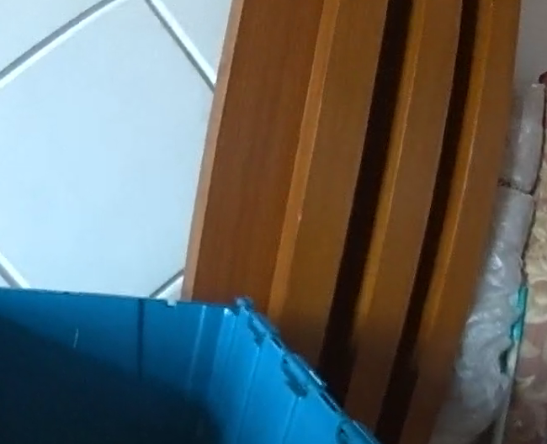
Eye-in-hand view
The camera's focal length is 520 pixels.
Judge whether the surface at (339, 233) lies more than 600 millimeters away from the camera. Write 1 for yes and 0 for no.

1

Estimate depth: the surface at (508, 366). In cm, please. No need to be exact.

87 centimeters from the camera.

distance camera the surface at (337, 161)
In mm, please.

Estimated at 706 millimeters.

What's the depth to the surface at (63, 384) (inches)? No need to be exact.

It's roughly 20 inches from the lens.

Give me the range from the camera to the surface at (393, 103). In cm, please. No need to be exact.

It's about 76 centimeters away.

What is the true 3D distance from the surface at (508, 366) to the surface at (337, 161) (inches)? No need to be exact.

~20 inches

